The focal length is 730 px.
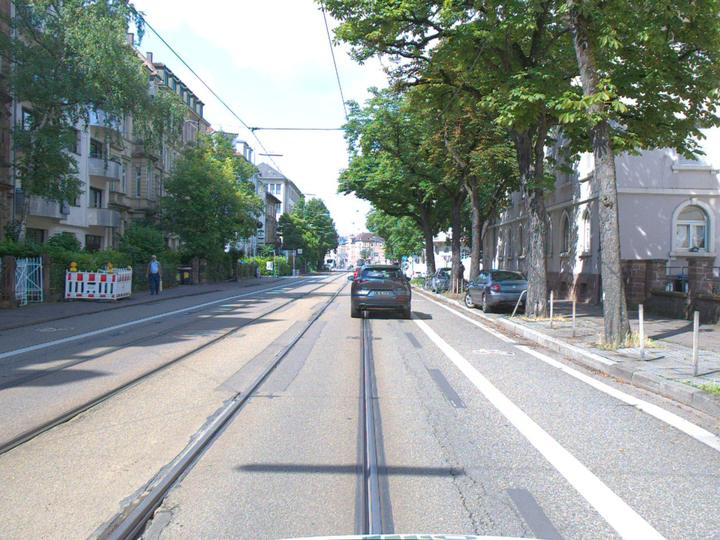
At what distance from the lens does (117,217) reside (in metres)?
46.4

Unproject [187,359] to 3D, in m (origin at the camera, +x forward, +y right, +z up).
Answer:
(11.98, -2.82, -1.40)

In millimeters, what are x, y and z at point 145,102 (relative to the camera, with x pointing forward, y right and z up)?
(29436, -8619, 6401)

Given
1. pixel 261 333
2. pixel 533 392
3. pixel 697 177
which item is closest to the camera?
pixel 533 392

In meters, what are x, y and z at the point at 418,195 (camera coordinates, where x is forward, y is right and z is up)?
(50.72, 4.07, 4.95)

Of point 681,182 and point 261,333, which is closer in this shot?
point 261,333

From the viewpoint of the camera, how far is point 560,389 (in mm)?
9695

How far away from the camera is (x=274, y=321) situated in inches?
775

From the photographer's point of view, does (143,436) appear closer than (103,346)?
Yes

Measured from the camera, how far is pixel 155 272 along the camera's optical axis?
3377 cm

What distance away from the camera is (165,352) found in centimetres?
1289

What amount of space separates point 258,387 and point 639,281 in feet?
58.1

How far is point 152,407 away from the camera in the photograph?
7882mm

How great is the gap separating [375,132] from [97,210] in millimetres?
19084

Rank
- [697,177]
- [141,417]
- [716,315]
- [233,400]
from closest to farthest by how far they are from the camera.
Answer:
[141,417]
[233,400]
[716,315]
[697,177]

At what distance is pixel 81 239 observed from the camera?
43979 mm

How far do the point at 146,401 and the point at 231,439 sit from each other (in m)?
1.98

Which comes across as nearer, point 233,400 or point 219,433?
point 219,433

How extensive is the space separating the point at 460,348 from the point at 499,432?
7.30m

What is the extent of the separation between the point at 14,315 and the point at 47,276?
506cm

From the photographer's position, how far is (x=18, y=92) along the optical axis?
30661 millimetres

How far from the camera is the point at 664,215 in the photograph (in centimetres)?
2562

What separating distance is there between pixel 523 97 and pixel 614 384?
8.29 metres
